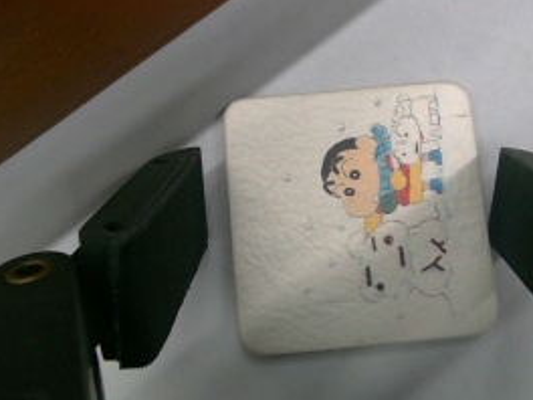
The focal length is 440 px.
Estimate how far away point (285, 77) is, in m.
0.107
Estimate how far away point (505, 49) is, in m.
0.109
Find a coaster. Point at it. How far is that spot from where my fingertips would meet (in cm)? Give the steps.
Where the fingertips would meet: at (360, 182), depth ≈ 11.2 cm
Coaster: at (364, 269), depth ≈ 9.7 cm
Forward = object depth - fingertip depth = 9.7 - 11.2 = -1.5 cm
Right of the fingertips ≈ 0.0 cm
Down from the fingertips ≈ 1.9 cm
Straight-line distance = sqrt(forward^2 + right^2 + down^2) = sqrt((-1.5)^2 + 0.0^2 + 1.9^2) = 2.4 cm
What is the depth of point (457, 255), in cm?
9.8
